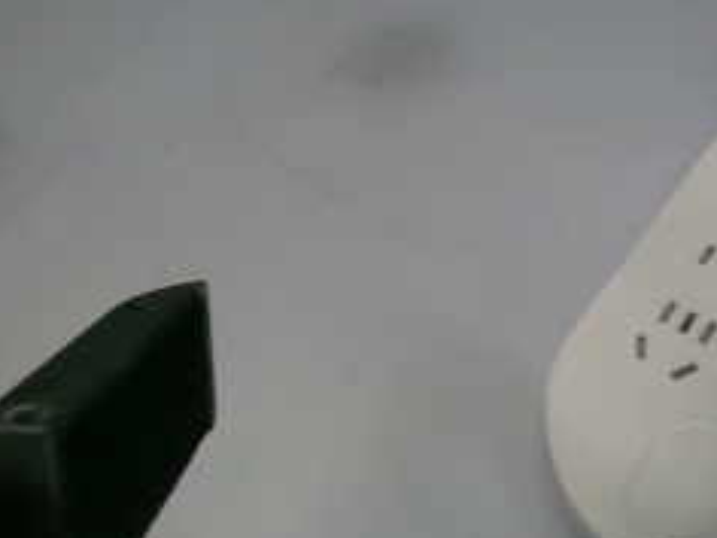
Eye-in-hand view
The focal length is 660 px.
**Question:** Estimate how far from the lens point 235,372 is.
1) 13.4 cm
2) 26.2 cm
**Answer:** 2

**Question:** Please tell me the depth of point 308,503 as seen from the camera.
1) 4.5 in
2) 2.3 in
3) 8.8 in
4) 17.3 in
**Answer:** 3

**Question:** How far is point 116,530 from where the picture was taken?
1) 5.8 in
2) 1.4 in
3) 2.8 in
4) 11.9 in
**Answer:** 3

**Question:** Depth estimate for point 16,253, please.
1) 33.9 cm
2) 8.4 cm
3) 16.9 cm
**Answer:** 1

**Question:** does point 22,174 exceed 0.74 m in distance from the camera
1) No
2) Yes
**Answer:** 1

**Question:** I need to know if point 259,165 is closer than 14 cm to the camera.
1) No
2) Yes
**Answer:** 1

